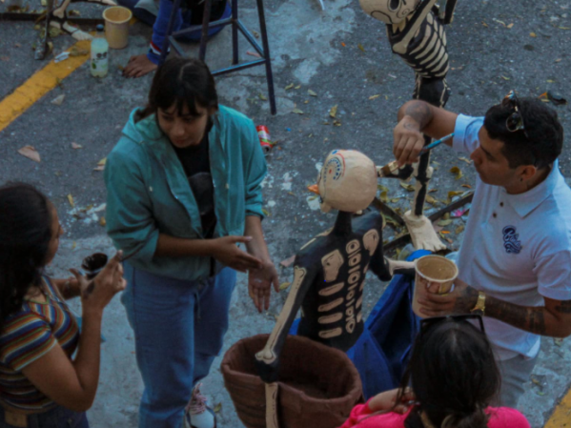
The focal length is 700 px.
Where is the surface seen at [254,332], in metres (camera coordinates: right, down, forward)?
(-0.20, 0.77, 4.53)

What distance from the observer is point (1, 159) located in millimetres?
5440

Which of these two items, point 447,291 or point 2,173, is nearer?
point 447,291

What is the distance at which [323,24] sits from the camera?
7.03 m

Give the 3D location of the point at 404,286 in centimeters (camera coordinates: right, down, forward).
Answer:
(61, 37, 358)

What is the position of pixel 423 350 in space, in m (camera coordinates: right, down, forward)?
(0.43, 0.42, 2.17)

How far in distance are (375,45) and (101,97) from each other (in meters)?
2.68

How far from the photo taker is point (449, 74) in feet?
21.5

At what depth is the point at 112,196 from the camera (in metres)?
2.92

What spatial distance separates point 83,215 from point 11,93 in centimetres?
162

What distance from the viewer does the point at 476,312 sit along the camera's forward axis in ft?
9.67

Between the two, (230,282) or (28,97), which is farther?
(28,97)

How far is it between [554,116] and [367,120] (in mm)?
3236

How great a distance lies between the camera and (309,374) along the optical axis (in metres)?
3.17

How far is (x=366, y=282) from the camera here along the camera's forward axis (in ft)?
16.0

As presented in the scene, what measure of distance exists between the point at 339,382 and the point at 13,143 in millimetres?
3740

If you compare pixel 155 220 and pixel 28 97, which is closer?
pixel 155 220

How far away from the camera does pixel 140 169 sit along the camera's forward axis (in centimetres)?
287

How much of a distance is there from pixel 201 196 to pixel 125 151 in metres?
0.41

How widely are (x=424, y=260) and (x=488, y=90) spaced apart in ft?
12.8

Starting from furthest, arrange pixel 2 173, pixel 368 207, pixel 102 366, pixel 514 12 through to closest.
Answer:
pixel 514 12, pixel 2 173, pixel 102 366, pixel 368 207

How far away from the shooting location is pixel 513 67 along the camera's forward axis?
6.68 meters

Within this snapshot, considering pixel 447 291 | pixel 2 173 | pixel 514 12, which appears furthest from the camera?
pixel 514 12
